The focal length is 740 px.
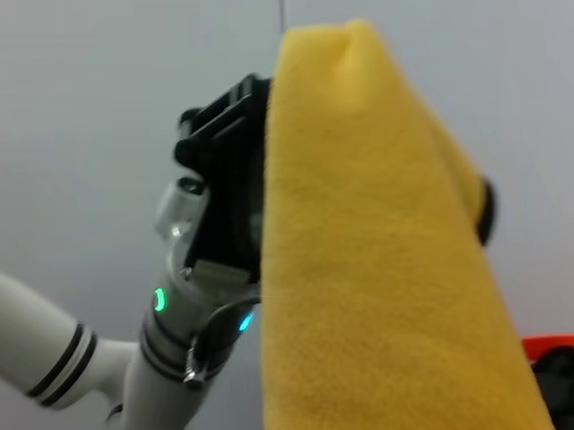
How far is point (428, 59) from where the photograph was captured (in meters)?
0.834

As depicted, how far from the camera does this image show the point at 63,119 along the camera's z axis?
76.7 centimetres

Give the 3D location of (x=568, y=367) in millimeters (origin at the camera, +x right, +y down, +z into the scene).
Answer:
(265, 143, 711)

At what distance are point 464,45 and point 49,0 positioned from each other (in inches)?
18.08

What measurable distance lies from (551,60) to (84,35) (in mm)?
525

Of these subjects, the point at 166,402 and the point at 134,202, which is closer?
the point at 166,402

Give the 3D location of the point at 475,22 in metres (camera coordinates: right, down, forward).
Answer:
(0.216, -0.221, 0.846)

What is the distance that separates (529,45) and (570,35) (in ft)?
0.173

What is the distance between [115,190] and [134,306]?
12.2 cm

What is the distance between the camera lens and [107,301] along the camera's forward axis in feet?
2.506

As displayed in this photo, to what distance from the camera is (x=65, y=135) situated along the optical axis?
76.6cm

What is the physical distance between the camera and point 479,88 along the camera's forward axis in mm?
842

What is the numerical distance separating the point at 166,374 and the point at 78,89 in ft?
1.217

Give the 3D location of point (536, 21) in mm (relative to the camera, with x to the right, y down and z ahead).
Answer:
(289, -224, 858)

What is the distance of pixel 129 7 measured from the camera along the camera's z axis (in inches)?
30.89

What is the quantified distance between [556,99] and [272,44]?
333 mm

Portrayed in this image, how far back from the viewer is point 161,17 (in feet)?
2.590

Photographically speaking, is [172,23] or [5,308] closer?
[5,308]

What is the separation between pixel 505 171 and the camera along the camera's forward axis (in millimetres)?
841

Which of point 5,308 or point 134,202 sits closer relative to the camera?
point 5,308

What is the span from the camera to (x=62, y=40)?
770 mm
